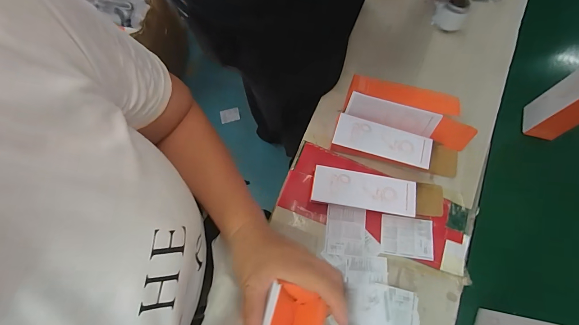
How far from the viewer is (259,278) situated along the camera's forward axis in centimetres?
29.1

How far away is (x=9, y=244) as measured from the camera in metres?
0.147

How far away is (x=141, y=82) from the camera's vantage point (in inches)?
10.41

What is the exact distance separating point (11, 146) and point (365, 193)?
45.2 centimetres

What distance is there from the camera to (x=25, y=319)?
0.493ft

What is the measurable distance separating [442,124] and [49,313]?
58.9 centimetres

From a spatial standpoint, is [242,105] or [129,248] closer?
[129,248]

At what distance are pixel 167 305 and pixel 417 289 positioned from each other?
436mm

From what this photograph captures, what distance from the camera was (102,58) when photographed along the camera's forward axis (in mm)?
214

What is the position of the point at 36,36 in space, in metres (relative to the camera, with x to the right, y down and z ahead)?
(-0.140, -0.070, 0.167)

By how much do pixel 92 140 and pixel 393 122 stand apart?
502mm

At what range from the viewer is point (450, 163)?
588 millimetres

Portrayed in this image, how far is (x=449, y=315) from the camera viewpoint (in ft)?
1.618

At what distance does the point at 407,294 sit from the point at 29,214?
0.514 m

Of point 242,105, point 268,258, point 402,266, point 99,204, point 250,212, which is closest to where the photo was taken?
point 99,204

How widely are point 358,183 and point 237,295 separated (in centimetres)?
26.5

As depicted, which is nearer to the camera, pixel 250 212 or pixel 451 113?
pixel 250 212

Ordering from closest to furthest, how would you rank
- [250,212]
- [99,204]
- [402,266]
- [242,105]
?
[99,204] < [250,212] < [402,266] < [242,105]

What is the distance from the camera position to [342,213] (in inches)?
21.87

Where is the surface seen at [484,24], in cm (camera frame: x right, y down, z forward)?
(46.9, -33.2, 72.2)

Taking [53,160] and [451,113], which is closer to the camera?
[53,160]

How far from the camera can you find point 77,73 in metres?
0.187

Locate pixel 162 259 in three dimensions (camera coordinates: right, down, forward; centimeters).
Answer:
(-8.7, 6.7, 20.6)
